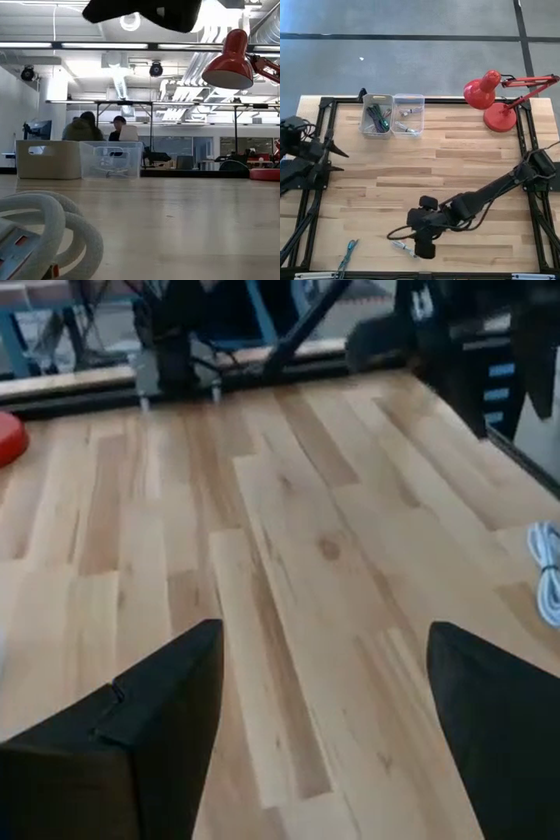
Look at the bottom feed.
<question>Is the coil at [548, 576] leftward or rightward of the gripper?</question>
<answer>From what I can see, right.</answer>
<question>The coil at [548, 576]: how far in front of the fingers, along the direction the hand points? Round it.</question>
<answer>Roughly 12 inches.</answer>
